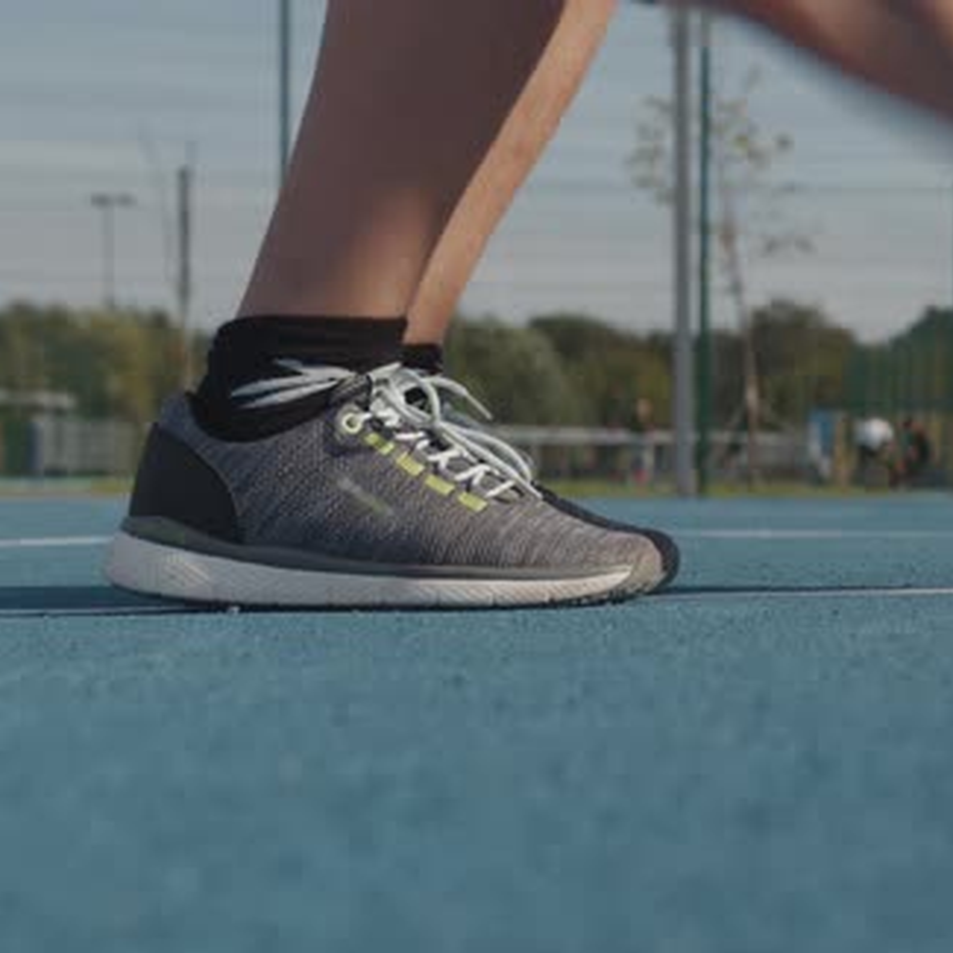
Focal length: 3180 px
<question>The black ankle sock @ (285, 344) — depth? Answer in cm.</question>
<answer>about 167.2 centimeters</answer>
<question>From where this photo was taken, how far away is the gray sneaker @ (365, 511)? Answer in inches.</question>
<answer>about 65.7 inches</answer>
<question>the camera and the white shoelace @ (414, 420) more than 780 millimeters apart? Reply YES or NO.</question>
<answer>YES</answer>
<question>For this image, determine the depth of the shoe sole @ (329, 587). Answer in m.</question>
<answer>about 1.669 meters</answer>
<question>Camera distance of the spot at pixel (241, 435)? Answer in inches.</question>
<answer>about 67.0 inches</answer>
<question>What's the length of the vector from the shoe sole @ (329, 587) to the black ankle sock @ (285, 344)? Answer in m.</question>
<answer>about 0.130 meters</answer>
